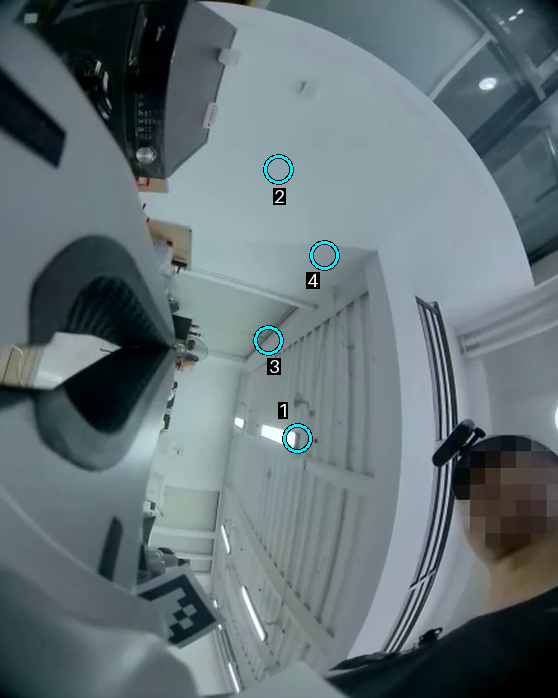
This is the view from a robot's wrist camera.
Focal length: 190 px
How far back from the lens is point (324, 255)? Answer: Point (324, 255) sits about 1.7 m away.
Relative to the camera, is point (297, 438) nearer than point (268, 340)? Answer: yes
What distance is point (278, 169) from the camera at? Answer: Maybe 1.0 m.
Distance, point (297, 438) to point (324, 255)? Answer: Best guess: 1.9 m.
